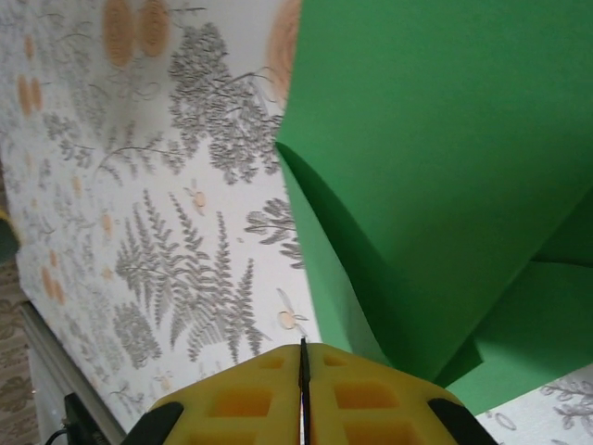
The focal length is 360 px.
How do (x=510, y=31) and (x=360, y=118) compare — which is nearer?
(x=510, y=31)

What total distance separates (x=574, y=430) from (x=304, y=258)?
91mm

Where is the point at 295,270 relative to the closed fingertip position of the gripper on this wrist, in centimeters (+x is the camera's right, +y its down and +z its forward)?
(-0.3, -1.7, 5.1)

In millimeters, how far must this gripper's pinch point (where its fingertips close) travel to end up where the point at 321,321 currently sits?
44

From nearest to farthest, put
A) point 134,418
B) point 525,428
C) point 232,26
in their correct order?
point 525,428
point 232,26
point 134,418

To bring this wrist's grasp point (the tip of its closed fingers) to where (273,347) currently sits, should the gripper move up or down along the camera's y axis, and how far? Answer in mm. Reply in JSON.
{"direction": "down", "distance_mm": 20}

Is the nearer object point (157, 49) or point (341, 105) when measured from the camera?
point (341, 105)

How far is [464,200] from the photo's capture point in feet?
0.283

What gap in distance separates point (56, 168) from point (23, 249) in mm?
223

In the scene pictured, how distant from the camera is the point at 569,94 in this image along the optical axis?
0.074 meters

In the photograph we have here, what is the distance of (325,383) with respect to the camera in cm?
6.9

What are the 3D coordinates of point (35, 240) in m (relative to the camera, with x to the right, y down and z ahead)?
(-0.308, 0.021, 0.417)

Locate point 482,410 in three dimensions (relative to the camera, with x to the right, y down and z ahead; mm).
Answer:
(52, 54, 102)

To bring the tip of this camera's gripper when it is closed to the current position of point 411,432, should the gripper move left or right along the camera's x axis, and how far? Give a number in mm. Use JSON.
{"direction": "right", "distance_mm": 17}

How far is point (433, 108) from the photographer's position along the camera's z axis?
90 mm

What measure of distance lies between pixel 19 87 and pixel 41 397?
0.441 m

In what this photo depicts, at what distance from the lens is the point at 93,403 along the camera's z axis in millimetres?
368

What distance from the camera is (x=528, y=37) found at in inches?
3.03

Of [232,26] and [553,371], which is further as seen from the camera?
[232,26]

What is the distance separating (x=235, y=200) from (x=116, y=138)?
12.1cm

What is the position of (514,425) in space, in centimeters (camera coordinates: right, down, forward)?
(5.9, 5.6, 9.8)

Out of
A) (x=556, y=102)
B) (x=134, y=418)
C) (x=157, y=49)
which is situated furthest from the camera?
(x=134, y=418)

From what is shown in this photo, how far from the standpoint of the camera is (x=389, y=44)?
0.098 meters

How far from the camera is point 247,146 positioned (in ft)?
0.492

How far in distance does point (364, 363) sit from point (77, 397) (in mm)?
439

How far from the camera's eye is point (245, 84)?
5.71 inches
